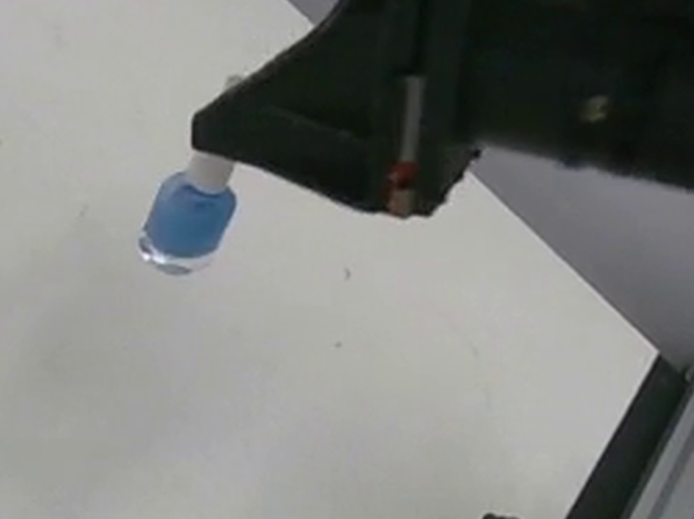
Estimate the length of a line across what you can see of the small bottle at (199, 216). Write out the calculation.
Real size ≈ 3.1 cm
Edge pixels: (155, 197), (226, 229)
Size in pixels = √((226 - 155)² + (229 - 197)²) = 78 px
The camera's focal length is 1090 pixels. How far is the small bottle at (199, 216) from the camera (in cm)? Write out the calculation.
Depth = focal length · real size / size in pixels = 1090 · 3.1 / 78 = 43.3 cm
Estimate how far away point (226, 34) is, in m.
0.762
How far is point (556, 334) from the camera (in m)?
0.771
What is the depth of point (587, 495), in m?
0.717
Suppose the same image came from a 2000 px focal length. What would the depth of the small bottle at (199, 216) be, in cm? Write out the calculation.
Depth = focal length · real size / size in pixels = 2000 · 3.1 / 78 = 79.5 cm
